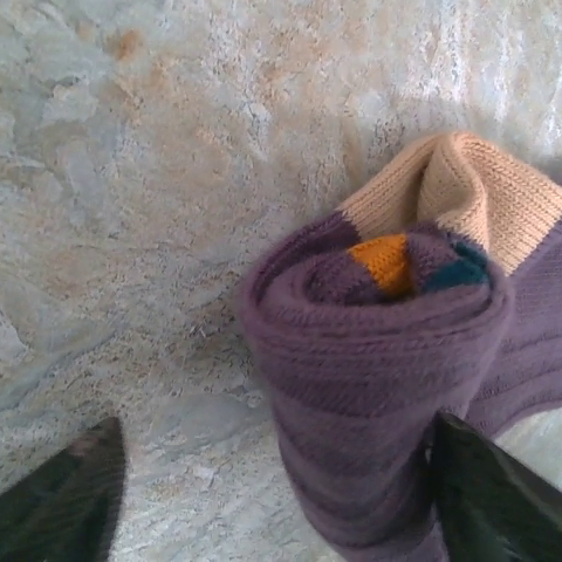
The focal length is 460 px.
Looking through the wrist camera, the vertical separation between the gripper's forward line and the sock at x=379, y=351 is 1 inch up.
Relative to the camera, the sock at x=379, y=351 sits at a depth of 3 inches.
